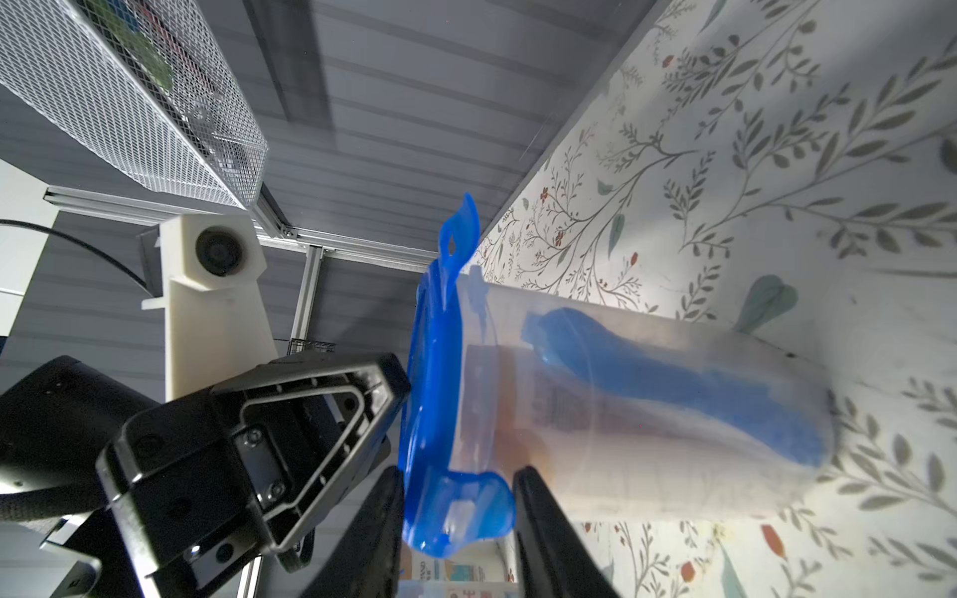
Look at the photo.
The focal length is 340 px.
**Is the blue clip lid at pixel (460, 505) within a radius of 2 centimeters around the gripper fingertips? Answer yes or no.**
Yes

